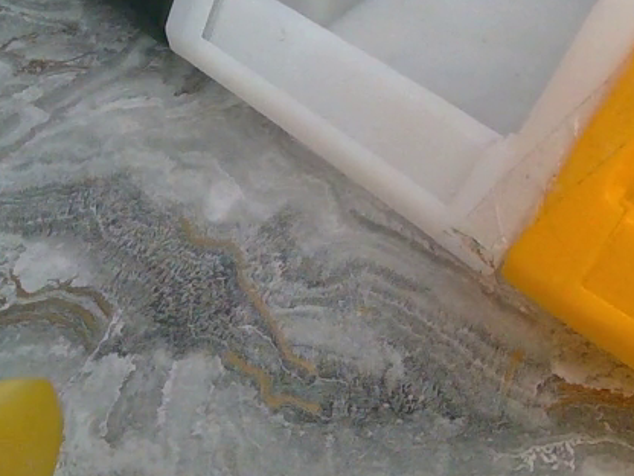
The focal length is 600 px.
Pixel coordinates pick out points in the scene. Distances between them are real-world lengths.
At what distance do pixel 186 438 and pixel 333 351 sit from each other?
40 millimetres

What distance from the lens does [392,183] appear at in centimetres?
14.4

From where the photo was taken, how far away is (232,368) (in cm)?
15.6

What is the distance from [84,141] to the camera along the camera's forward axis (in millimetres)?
201

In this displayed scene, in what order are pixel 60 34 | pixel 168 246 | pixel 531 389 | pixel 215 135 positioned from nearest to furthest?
pixel 531 389, pixel 168 246, pixel 215 135, pixel 60 34

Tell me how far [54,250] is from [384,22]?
0.462ft

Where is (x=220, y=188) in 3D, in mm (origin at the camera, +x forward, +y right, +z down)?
(186, -30, -16)

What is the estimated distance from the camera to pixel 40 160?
198mm

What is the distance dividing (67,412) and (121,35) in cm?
14.4

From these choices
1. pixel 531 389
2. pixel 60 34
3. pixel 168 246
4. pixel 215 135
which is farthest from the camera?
pixel 60 34

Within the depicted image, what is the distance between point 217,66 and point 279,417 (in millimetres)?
97

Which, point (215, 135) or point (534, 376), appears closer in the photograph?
point (534, 376)

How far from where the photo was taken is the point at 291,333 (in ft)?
0.523

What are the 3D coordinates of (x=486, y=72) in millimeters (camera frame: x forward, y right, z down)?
(204, 60, -58)

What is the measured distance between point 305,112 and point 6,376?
4.04 inches

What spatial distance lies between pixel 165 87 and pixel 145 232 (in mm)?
61

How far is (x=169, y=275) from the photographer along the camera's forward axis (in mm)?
172

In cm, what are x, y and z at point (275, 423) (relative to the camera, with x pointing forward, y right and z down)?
(14.8, -1.0, 4.4)

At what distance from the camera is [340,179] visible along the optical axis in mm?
185

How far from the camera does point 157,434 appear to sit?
149 mm

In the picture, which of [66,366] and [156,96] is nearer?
[66,366]

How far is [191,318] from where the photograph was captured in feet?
0.538

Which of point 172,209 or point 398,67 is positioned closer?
point 172,209
